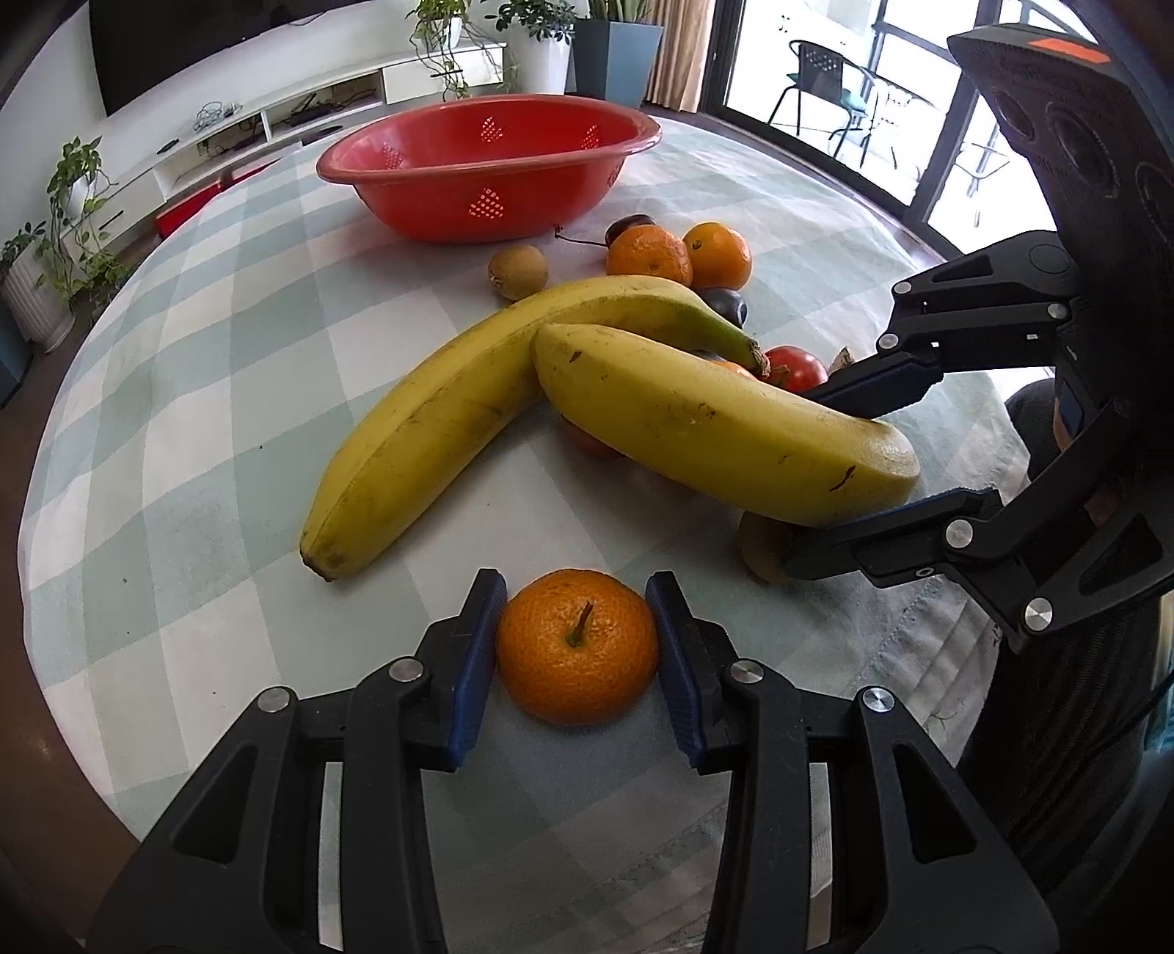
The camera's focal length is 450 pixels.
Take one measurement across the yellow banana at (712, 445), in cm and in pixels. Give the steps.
Physical size ≈ 2.8 cm
Edges: (697, 489), (738, 373)
Apparent size = sqrt((738 - 697)^2 + (489 - 373)^2) = 123 px
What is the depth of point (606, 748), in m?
0.10
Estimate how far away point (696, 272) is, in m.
0.19
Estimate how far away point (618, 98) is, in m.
1.65
